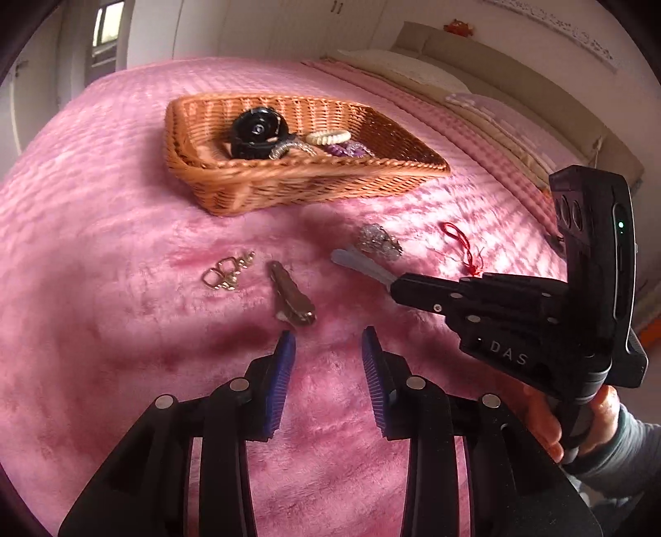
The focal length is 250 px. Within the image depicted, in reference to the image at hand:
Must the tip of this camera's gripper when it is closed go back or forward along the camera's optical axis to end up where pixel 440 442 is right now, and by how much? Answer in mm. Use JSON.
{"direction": "back", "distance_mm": 79}

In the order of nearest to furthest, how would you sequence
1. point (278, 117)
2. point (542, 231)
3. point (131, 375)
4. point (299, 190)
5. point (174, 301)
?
point (131, 375), point (174, 301), point (299, 190), point (278, 117), point (542, 231)

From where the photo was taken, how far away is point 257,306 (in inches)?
5.88

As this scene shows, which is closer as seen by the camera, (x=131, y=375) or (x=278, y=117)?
(x=131, y=375)

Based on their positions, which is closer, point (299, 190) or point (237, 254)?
point (237, 254)

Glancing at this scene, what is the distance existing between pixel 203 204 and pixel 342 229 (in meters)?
0.118

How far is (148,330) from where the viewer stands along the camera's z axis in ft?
0.379

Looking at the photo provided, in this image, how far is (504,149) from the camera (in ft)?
2.241

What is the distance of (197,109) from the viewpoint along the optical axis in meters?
0.214

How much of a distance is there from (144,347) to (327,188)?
0.615 ft

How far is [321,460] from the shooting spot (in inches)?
4.06

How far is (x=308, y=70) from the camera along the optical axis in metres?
0.886

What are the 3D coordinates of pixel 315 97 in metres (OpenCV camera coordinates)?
(-0.020, -0.243, 0.291)

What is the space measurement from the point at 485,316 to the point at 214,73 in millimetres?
869

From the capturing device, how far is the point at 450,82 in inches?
35.34

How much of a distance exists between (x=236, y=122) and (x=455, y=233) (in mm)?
276

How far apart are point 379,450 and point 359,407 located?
0.028 meters

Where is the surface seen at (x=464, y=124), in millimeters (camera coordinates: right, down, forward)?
(514, -566, 750)

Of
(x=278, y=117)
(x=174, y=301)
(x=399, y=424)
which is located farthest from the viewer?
(x=278, y=117)

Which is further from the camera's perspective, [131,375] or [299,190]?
[299,190]

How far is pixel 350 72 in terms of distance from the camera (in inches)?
38.83

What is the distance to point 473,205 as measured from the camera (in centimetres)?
36.6

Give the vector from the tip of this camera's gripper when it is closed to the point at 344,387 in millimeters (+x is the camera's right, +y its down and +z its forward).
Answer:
(8, 29, 2)

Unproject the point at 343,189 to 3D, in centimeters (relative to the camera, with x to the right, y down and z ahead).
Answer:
(1.3, -7.9, 23.1)

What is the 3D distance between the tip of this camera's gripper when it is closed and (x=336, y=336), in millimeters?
22

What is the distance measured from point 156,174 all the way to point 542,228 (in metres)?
0.777

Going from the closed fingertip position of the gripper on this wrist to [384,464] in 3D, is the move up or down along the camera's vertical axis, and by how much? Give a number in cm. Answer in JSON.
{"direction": "down", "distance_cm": 7.1}
